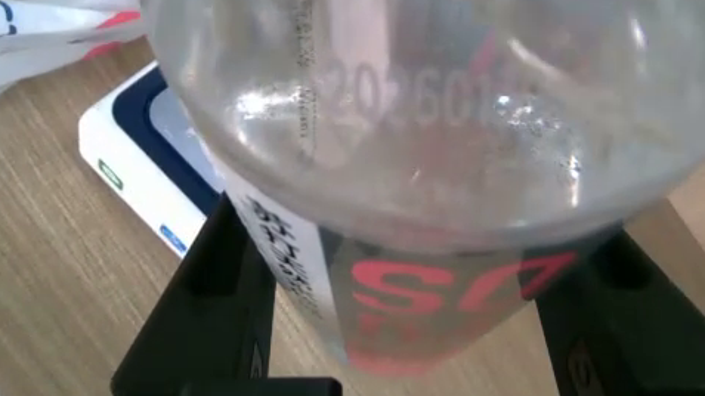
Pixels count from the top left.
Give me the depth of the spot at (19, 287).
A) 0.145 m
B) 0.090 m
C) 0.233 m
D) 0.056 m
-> C
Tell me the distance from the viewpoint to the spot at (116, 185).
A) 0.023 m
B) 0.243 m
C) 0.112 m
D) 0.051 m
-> B
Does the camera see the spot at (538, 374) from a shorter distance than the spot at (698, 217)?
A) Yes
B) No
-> A
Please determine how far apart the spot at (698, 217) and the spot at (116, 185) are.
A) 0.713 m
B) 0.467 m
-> B
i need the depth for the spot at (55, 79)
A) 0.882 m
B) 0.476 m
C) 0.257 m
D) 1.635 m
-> C
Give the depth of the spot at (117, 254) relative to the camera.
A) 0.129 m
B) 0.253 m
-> B
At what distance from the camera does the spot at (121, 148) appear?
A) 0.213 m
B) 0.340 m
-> A
